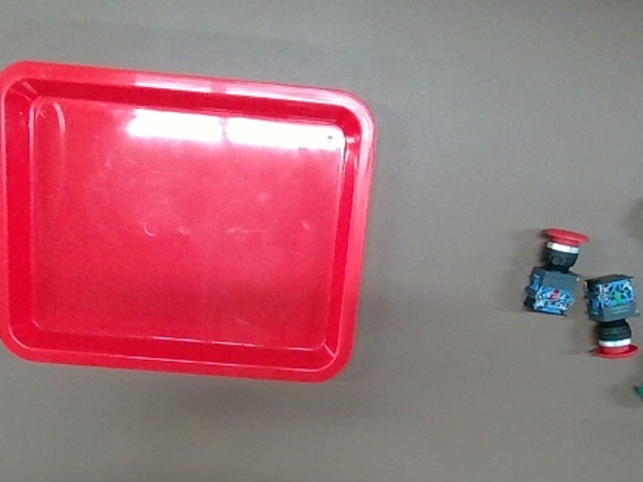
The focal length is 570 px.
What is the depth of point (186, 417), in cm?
58.1
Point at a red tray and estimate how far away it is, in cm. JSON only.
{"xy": [180, 214], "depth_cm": 53.3}
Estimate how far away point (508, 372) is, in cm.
58.0
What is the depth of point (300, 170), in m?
0.53
